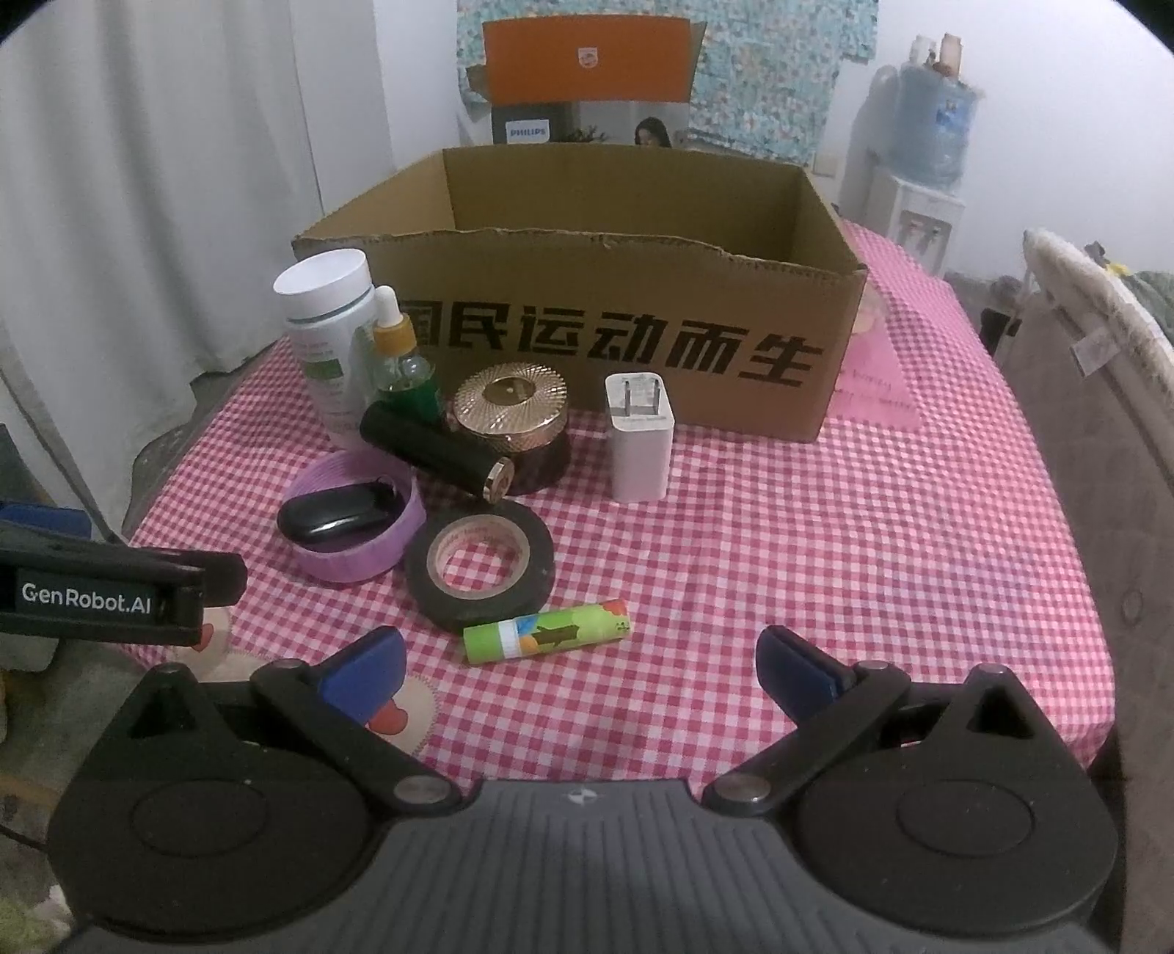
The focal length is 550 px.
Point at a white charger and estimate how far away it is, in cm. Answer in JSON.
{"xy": [642, 422], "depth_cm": 23.7}
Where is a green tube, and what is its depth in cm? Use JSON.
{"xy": [556, 630], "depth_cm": 20.6}
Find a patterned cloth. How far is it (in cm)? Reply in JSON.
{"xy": [927, 551], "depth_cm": 23.9}
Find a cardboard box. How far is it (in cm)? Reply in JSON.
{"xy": [703, 269], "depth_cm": 22.7}
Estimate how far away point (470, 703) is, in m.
0.198
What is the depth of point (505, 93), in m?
0.936
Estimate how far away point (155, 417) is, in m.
1.009
